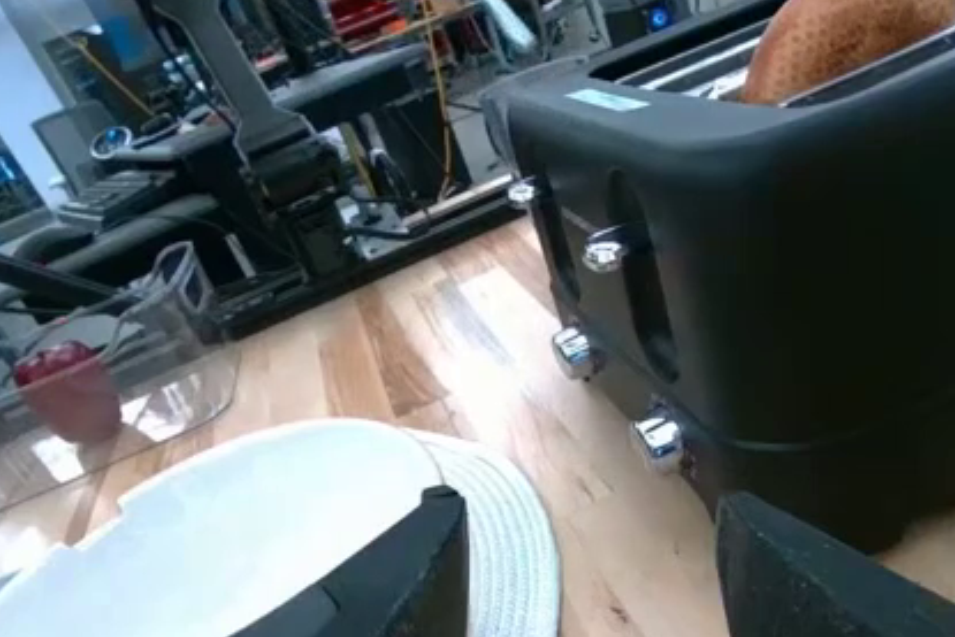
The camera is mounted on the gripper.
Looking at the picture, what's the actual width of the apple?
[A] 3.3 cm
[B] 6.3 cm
[B]
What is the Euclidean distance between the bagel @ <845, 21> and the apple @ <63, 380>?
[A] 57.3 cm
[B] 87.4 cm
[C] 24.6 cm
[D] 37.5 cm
[A]
